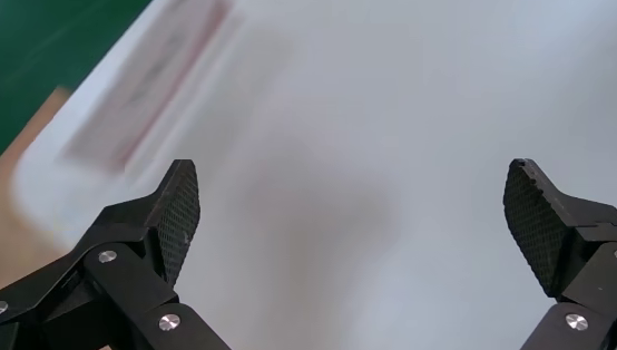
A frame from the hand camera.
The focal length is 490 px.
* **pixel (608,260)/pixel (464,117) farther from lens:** pixel (464,117)
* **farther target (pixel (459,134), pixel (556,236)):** pixel (459,134)
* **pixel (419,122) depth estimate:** 16.7 in
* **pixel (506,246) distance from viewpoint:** 16.3 in
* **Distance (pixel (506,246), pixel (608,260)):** 13.0 in
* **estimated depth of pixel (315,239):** 16.4 in
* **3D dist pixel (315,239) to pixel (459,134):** 6.1 in
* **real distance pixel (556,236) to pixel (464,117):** 12.4 in
